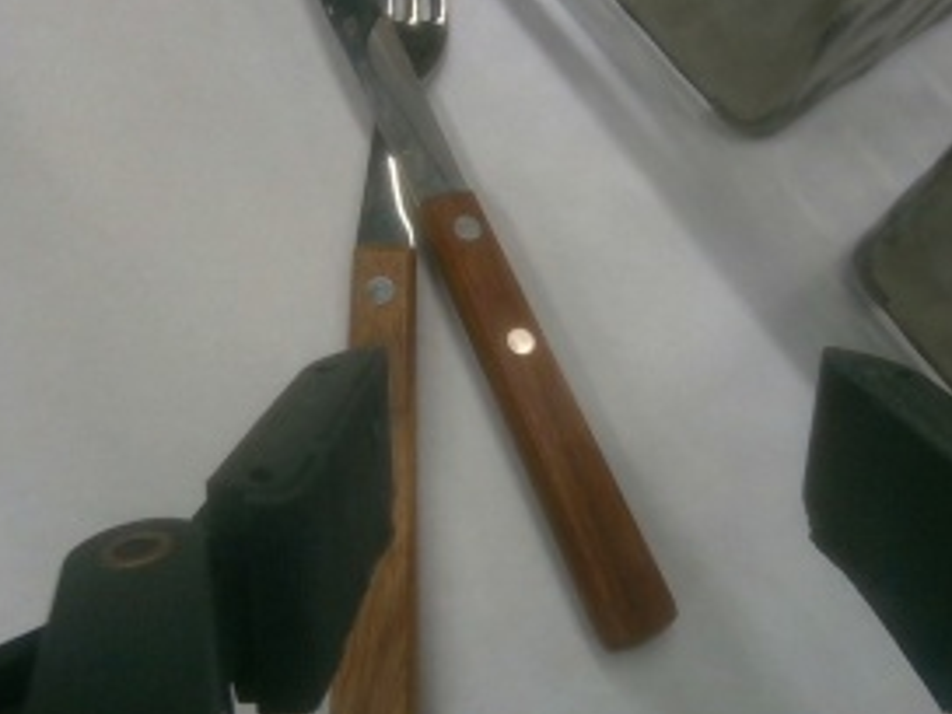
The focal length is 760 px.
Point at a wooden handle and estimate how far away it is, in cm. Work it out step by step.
Location: (596, 530)
Opposite edges: (431, 199), (646, 640)
Size in pixels = sqrt((646 - 431)^2 + (640 - 199)^2) = 491 px
Actual size ≈ 9.8 cm
Distance = focal length * actual size / size in pixels = 760 * 9.8 / 491 = 15.2 cm
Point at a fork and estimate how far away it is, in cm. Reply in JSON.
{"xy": [376, 694], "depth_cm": 13.9}
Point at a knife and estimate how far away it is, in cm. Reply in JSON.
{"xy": [628, 600], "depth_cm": 14.2}
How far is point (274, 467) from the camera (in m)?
0.07
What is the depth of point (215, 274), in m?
0.17
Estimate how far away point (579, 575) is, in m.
0.15
